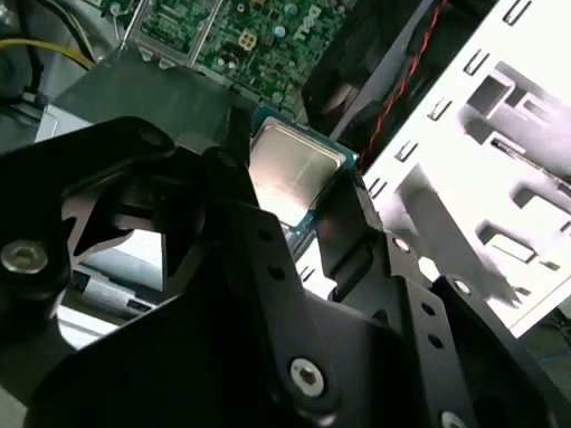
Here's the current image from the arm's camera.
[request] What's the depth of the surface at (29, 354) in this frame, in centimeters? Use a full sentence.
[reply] The surface at (29, 354) is at a depth of 6.1 centimeters.
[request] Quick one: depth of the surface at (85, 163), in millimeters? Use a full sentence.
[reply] The surface at (85, 163) appears at a camera distance of 86 millimeters.
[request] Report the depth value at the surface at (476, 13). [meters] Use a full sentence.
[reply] Relative to the camera, the surface at (476, 13) sits at a depth of 0.176 meters.
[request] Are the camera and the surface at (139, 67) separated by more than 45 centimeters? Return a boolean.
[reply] false
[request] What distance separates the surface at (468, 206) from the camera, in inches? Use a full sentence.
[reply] Relative to the camera, the surface at (468, 206) sits at a depth of 16.4 inches.
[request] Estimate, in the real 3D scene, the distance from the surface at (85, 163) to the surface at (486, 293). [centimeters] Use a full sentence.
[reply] The distance from the surface at (85, 163) to the surface at (486, 293) is 27.2 centimeters.
